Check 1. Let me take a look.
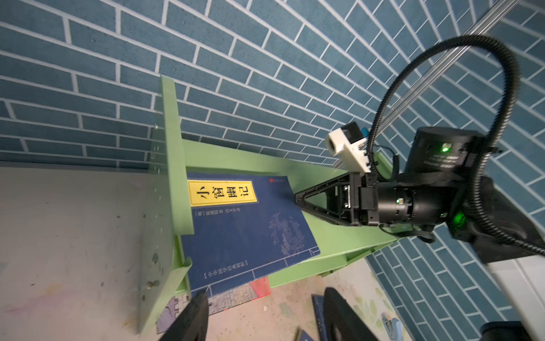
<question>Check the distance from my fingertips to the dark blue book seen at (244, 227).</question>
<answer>14.1cm</answer>
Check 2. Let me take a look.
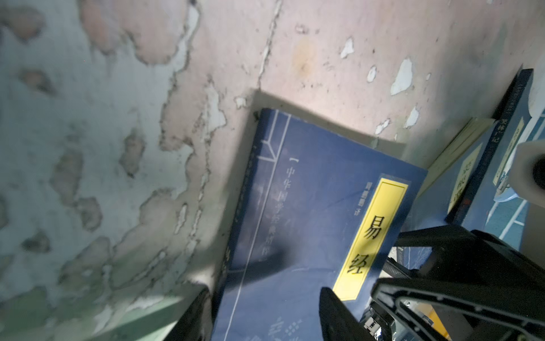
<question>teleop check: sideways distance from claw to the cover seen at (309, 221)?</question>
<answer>2.2cm right</answer>
